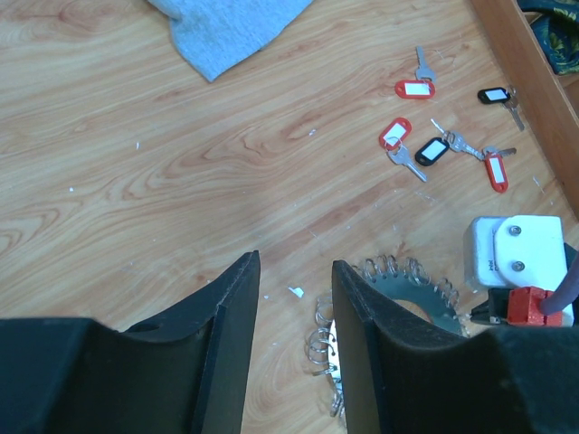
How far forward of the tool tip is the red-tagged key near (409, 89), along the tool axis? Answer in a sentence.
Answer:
The along-axis distance from the fingertips to the red-tagged key near (409, 89) works out to 29.4 cm.
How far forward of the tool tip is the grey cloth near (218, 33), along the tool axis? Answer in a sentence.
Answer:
The along-axis distance from the fingertips to the grey cloth works out to 27.0 cm.
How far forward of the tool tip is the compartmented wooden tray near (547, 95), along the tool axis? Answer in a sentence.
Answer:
The along-axis distance from the fingertips to the compartmented wooden tray works out to 30.7 cm.
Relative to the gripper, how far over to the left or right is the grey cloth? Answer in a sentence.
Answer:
I need to move sideways to line up with the grey cloth, and the move is 7.9 cm left.
